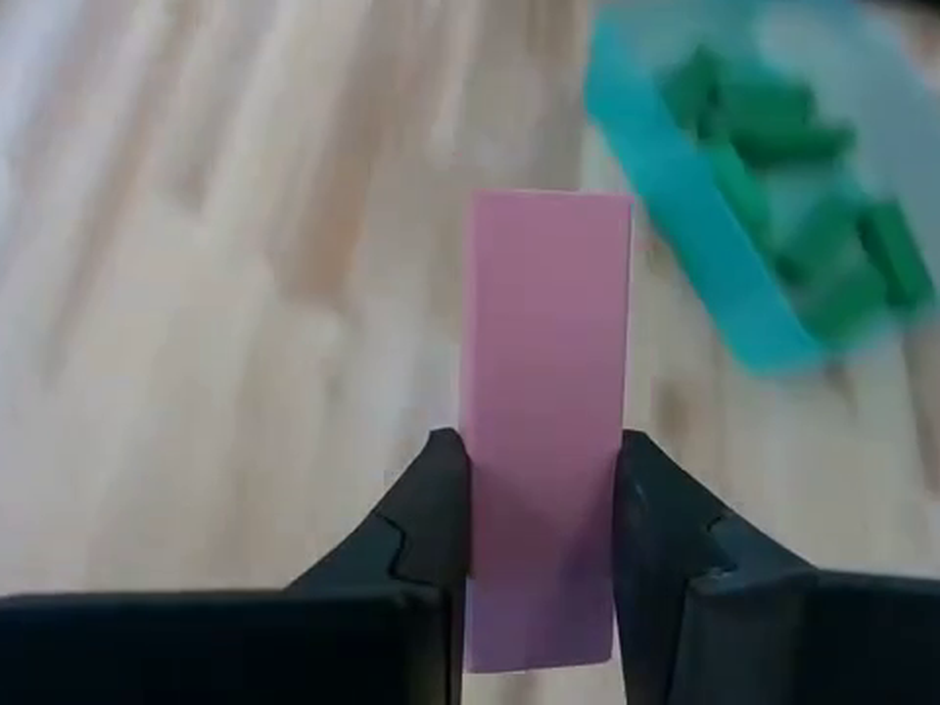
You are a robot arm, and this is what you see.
Question: Can the hand, opened 1.3cm, get around the pink block located at x=547, y=296? True or false?
Answer: false

Question: Range to the green block located at x=886, y=235, in centimeters? No need to be exact.
Answer: about 41cm

Question: Give me the longest visible dimension of the pink block located at x=547, y=296. Report lengths in centimeters. No need to be exact.
Answer: about 7cm

